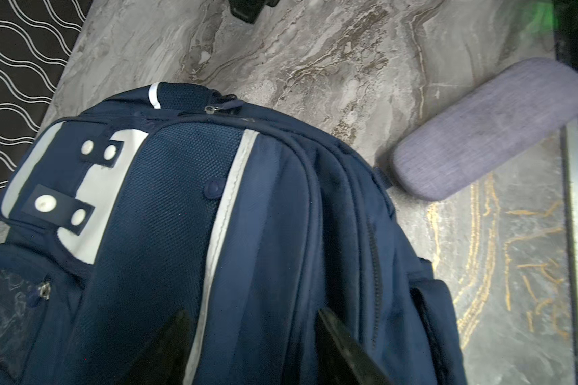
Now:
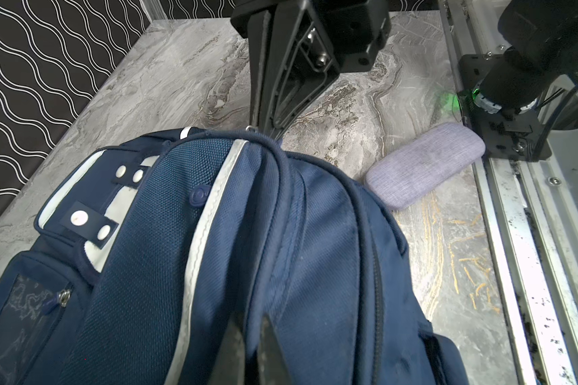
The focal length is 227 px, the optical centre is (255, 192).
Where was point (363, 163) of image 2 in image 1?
[391, 130]
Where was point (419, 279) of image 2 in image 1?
[456, 290]
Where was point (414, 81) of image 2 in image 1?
out of view
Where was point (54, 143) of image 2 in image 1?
[38, 125]
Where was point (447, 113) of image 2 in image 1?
[531, 38]
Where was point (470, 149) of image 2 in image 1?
[565, 104]
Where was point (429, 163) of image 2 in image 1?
[492, 133]
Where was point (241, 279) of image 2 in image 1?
moved
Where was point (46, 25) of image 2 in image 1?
out of view
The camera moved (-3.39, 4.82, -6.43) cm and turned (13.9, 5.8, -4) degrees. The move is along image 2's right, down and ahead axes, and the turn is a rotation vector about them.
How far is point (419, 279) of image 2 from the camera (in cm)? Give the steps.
In image 1: (456, 290)
Lens distortion: small, but non-square pixels can throw off triangulation
Depth by eye ≈ 25.2 cm
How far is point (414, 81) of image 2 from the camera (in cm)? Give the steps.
In image 1: out of view, so can't triangulate
Depth by eye ≈ 38.2 cm
